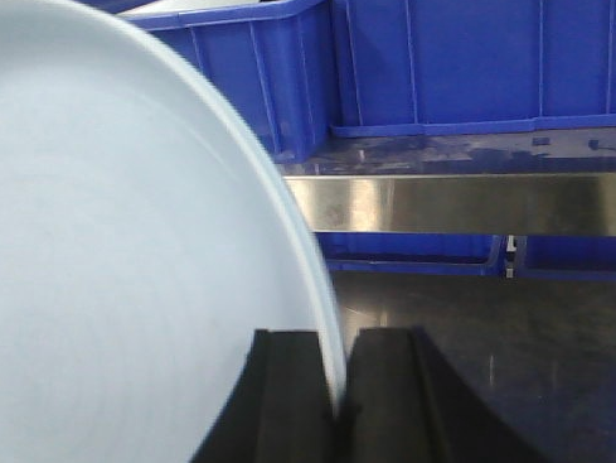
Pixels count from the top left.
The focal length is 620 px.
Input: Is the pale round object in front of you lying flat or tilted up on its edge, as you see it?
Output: From my view, it appears tilted up with its broad face towards me.
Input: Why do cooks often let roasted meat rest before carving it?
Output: Resting helps the meat hold on to its juices when it is cut.
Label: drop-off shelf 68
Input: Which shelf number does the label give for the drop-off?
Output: Shelf 68
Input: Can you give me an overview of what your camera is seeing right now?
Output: A big, smooth, pale bluish-white round object fills the left side of my view, with dark gripper-like shapes at the bottom. Behind it is a dark surface, and farther back there is a shiny metallic band with blue bins or panels above it.
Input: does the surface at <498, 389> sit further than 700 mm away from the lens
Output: Nope.
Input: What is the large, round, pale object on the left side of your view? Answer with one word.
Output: Plate
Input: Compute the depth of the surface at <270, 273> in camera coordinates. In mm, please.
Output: 137 mm.
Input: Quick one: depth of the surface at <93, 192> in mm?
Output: 155 mm.
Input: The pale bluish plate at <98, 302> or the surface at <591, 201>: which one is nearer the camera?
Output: The pale bluish plate at <98, 302>.
